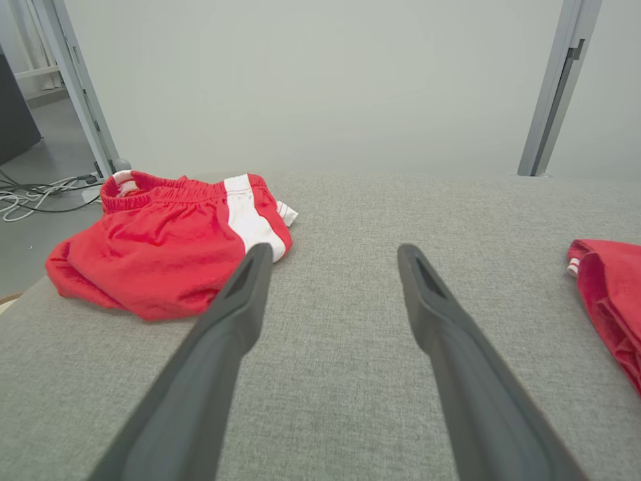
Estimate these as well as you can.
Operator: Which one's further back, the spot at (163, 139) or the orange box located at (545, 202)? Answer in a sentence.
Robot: I can't answer that: there isn't an orange box in the photo.
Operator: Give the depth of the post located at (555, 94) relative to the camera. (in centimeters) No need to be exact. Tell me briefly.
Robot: 58 centimeters from the camera.
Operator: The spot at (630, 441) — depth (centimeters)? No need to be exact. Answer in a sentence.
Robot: Its depth is about 15 centimeters.
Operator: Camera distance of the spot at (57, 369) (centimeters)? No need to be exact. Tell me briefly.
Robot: 22 centimeters from the camera.
